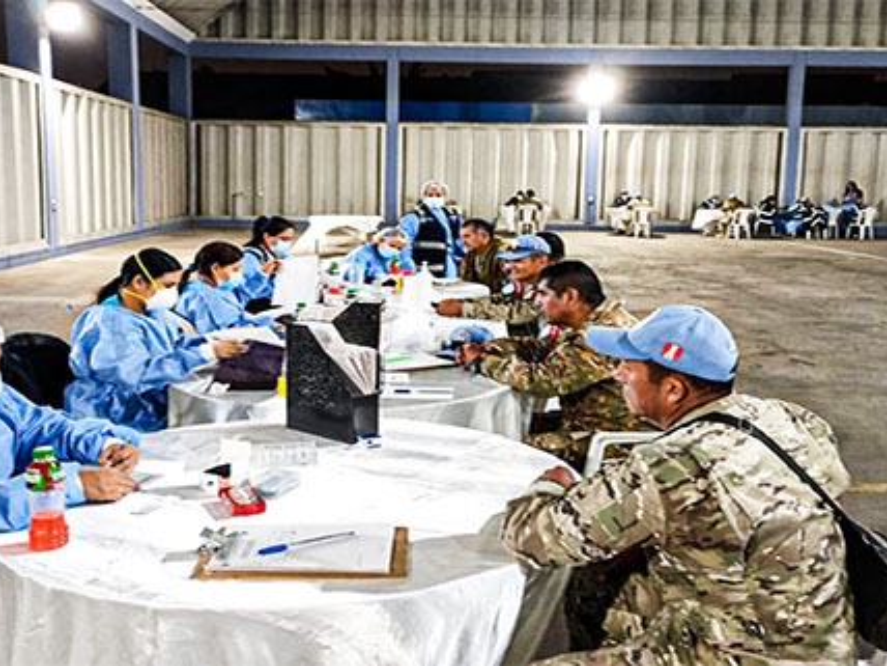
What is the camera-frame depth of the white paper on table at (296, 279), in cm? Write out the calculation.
Edge pixels: (292, 255), (292, 311)
Physical span parallel to the image plane ≈ 31.6 cm
Span in the image = 311 - 255 = 56 px
Focal length ≈ 980 px
Distance from the camera = focal length * physical span / span in the image = 980 * 31.6 / 56 = 553.0 cm
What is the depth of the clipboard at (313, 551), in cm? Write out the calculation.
Edge pixels: (197, 551), (409, 551)
Physical span parallel to the image plane ≈ 39.0 cm
Span in the image = 409 - 197 = 212 px
Distance from the camera = focal length * physical span / span in the image = 980 * 39.0 / 212 = 180.3 cm
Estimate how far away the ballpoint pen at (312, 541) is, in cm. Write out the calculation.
Edge pixels: (256, 553), (356, 532)
Physical span parallel to the image plane ≈ 20.1 cm
Span in the image = sqrt((356 - 256)^2 + (553 - 532)^2) = 102 px
Distance from the camera = focal length * physical span / span in the image = 980 * 20.1 / 102 = 193.1 cm
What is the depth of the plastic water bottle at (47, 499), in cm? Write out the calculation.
Edge pixels: (44, 445), (48, 551)
Physical span parallel to the image plane ≈ 21.3 cm
Span in the image = sqrt((48 - 44)^2 + (551 - 445)^2) = 106 px
Distance from the camera = focal length * physical span / span in the image = 980 * 21.3 / 106 = 196.9 cm
